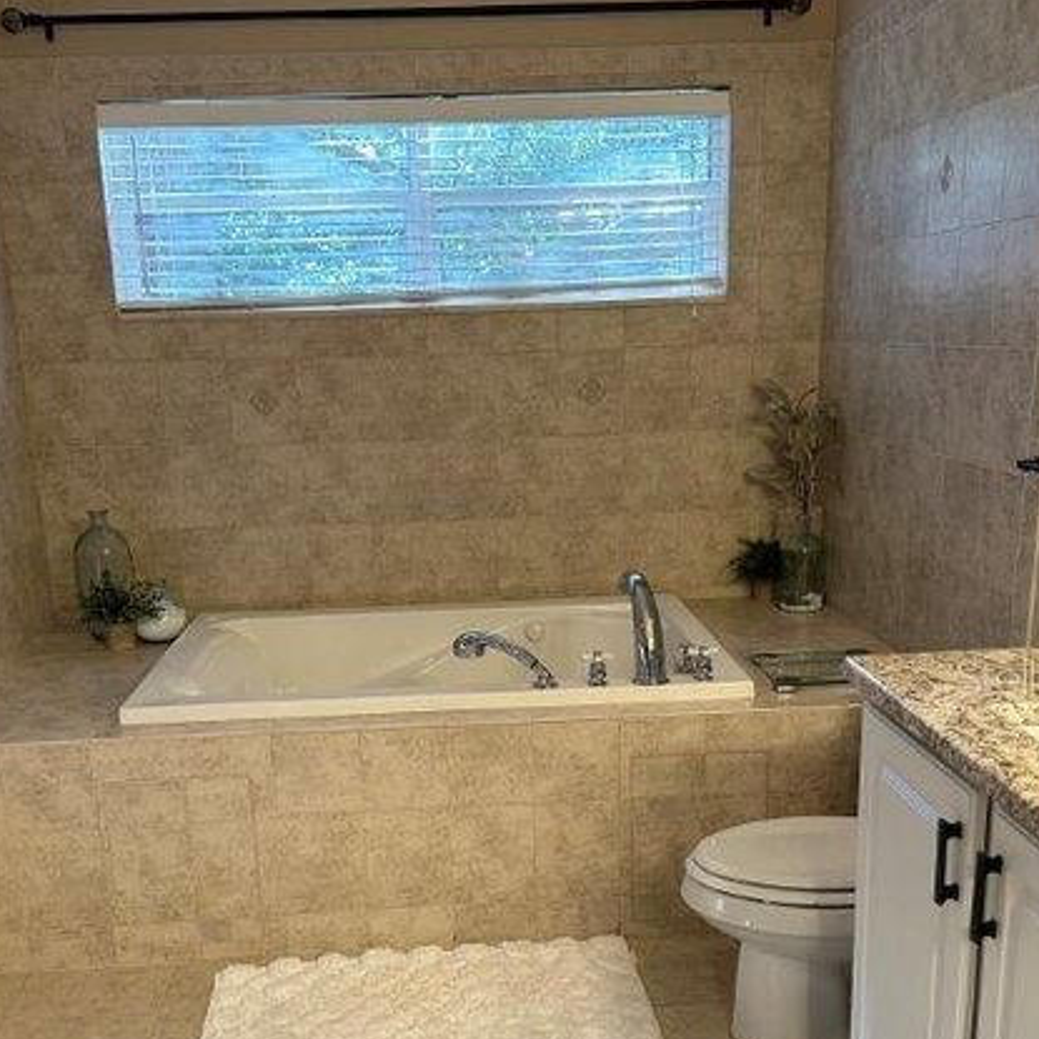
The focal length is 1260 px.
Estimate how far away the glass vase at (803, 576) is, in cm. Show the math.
Endpoints: (801, 529), (801, 613)
Real size ≈ 25.6 cm
Apparent size = 613 - 529 = 84 px
Depth = focal length × real size / apparent size = 1260 × 25.6 / 84 = 384.0 cm
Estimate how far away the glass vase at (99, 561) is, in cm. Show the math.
Endpoints: (88, 512), (88, 596)
Real size ≈ 24.7 cm
Apparent size = 596 - 512 = 84 px
Depth = focal length × real size / apparent size = 1260 × 24.7 / 84 = 370.5 cm
